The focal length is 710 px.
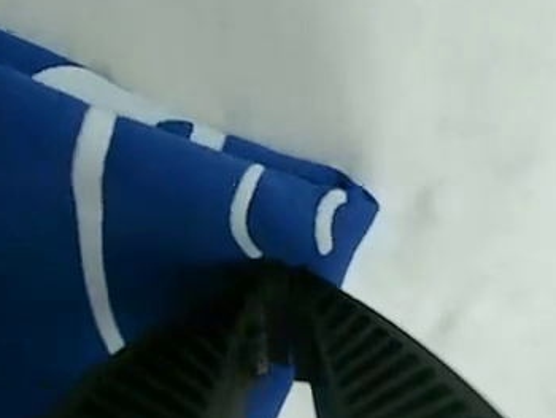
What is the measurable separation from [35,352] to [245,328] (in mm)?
39

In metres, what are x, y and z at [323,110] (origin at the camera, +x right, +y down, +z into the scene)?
(0.008, -0.018, 0.126)

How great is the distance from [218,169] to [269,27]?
0.026 m

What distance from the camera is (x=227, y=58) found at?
0.409 ft

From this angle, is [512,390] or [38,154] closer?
[38,154]

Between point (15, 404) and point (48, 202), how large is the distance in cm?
3.8

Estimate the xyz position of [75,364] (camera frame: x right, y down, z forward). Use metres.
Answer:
(-0.035, 0.027, 0.130)

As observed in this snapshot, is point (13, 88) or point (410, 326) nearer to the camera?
point (13, 88)

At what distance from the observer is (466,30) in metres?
0.121

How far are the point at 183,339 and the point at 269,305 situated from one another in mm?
18

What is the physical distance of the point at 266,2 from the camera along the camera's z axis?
4.78 inches

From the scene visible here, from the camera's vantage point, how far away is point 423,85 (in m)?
0.124

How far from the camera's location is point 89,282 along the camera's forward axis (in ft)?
0.411

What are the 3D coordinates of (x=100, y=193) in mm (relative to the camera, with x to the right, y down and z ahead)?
(-29, -3, 121)

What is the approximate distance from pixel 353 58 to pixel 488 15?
0.024 metres

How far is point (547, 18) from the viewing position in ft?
0.391

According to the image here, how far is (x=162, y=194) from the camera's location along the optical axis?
0.121 meters

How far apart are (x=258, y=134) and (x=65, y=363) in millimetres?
52

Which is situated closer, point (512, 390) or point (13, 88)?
point (13, 88)

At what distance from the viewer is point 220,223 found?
0.122 m

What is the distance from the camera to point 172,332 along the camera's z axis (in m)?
0.113
